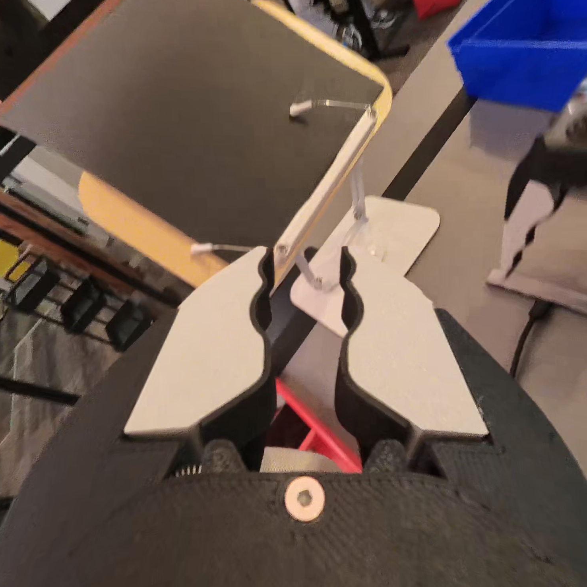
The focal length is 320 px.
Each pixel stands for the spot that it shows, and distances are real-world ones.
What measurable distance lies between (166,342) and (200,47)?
0.44 m

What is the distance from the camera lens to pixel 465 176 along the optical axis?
45.2 cm

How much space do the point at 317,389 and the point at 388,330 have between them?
36.6 cm

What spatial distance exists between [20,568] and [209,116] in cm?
39.6

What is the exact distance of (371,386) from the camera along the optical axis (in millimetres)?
71

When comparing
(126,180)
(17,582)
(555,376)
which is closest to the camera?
(17,582)

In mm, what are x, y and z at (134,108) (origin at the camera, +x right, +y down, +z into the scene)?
(-182, -215, 366)

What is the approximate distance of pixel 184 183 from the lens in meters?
0.34

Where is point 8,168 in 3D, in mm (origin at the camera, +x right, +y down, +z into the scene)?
(-1011, -453, 1168)

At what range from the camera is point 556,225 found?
350mm

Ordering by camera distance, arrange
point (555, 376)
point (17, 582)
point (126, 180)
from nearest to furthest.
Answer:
point (17, 582), point (555, 376), point (126, 180)

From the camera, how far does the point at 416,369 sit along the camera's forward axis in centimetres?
7.4

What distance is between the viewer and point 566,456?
0.06 m

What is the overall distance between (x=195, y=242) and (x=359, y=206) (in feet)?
0.88

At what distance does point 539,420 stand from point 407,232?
0.43 m

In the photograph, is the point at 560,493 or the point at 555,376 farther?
the point at 555,376

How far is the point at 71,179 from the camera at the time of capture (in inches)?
138.59

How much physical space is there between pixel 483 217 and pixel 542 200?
17.5 centimetres

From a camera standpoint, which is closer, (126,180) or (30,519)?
(30,519)

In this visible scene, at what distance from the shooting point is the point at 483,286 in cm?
36.7

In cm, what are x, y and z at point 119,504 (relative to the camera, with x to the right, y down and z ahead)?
(-2.8, 3.3, 5.5)

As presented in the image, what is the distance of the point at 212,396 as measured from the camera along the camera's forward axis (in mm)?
70

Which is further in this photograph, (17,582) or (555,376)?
(555,376)
